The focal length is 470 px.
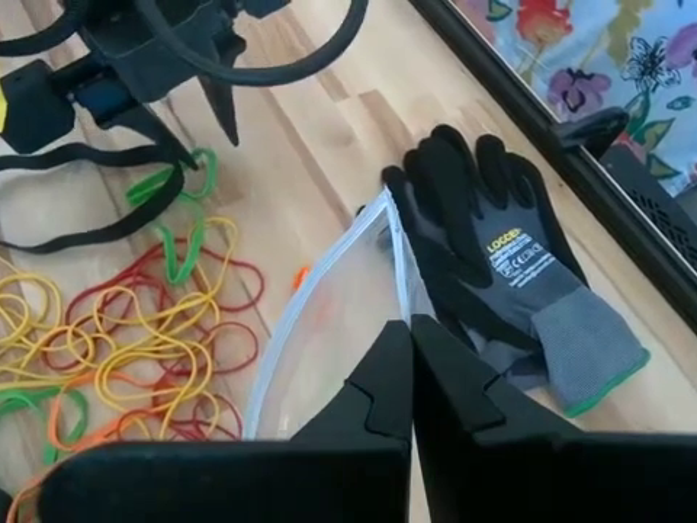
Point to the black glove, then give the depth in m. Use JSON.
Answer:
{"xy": [511, 269], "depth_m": 0.337}

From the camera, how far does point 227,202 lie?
0.350 meters

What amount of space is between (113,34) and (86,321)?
17.0cm

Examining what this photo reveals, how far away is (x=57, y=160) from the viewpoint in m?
0.346

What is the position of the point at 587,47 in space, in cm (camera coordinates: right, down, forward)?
(58.6, -52.4, 112.8)

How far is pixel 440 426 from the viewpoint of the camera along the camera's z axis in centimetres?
7.5

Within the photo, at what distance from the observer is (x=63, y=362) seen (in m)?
0.286

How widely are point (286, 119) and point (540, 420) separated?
36.7 cm

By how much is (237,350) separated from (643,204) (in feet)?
1.727

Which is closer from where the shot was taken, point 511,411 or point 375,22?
point 511,411

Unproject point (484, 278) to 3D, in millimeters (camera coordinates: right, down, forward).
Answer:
(97, 12, 332)

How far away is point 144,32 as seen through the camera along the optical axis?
23.7cm

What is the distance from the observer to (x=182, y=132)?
0.373 meters

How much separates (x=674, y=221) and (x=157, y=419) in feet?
1.971

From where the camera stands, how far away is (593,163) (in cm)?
38.4

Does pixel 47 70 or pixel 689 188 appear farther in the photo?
pixel 689 188

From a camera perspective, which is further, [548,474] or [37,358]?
[37,358]

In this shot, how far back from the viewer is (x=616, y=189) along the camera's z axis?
374 millimetres
